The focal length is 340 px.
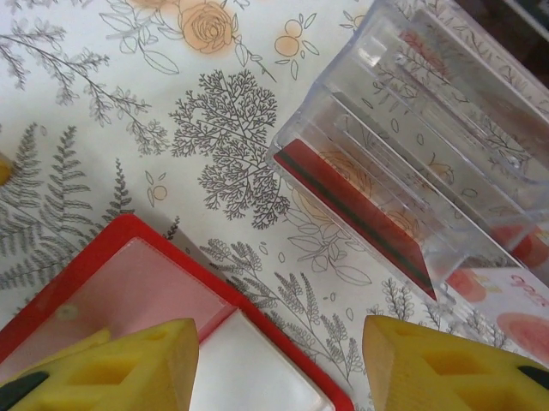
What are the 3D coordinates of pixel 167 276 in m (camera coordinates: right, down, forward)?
(-0.050, 0.033, 0.154)

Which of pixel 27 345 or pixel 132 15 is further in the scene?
pixel 132 15

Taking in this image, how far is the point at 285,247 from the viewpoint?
6.98 inches

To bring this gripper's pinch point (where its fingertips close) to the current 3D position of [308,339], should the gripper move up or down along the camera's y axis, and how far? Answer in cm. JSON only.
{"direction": "down", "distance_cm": 3.6}

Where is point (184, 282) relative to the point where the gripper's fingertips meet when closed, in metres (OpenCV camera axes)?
(-0.044, 0.001, 0.063)

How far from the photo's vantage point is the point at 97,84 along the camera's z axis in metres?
0.173

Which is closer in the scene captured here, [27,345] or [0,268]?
[27,345]

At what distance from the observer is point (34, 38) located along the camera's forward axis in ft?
0.562

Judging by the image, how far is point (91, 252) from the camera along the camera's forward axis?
0.485 ft

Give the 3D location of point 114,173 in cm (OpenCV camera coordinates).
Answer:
(-8.5, -1.7, 17.4)

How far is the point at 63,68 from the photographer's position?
0.172 m

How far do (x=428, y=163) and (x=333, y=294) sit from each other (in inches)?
3.44

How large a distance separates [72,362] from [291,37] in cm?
17.0

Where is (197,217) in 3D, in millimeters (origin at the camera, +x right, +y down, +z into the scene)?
(-41, 7, 175)

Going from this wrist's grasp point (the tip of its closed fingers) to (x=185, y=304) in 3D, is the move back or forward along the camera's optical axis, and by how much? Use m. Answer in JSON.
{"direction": "forward", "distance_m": 0.067}

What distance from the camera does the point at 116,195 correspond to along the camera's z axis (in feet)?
0.570

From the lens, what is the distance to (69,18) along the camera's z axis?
172 mm

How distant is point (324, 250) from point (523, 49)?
0.382ft

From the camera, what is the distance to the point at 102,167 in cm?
17.3

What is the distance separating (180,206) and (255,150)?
0.049 m

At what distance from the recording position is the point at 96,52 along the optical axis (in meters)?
0.173

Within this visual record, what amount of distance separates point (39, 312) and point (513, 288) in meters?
0.209

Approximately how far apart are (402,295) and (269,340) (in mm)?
75

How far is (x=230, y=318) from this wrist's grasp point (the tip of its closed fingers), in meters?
0.085
